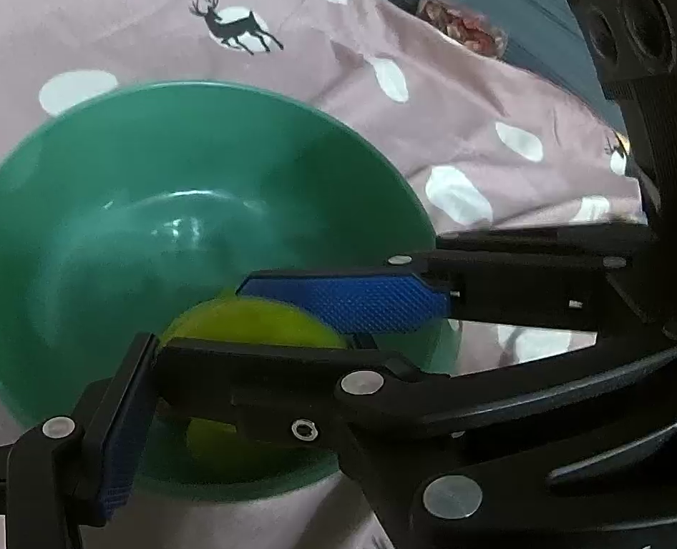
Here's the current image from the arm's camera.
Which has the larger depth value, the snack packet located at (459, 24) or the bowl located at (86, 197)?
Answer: snack packet
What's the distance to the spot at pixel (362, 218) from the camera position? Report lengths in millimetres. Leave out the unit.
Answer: 240
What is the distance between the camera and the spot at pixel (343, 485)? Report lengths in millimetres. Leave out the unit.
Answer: 193
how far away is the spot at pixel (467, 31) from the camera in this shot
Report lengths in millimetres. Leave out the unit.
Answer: 470
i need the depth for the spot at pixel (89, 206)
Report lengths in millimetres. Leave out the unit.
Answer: 210
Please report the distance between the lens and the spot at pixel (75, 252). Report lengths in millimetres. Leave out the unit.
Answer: 204
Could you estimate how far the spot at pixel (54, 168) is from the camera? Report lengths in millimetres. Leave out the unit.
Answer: 178
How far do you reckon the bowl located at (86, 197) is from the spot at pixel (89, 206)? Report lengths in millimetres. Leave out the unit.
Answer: 6
